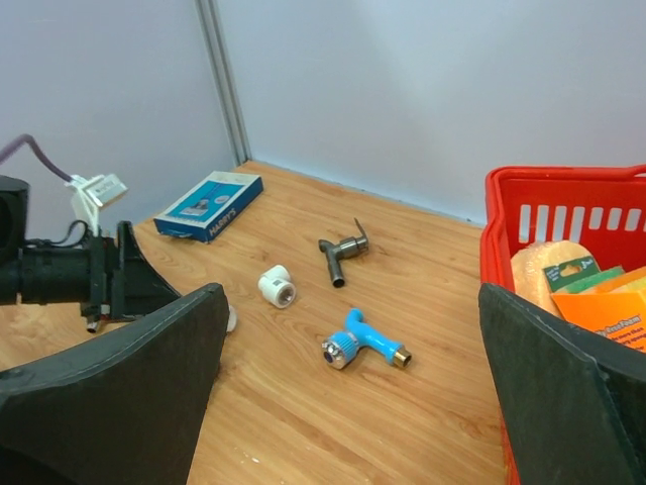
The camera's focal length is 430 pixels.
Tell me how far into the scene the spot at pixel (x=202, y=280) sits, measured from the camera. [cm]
69.1
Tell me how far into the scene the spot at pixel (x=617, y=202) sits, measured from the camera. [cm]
36.2
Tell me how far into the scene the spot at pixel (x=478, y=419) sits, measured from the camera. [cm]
44.6
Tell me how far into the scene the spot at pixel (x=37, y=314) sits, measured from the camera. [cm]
67.0
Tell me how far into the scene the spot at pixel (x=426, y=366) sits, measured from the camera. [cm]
50.7
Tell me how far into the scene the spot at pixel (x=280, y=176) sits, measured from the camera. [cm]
94.0
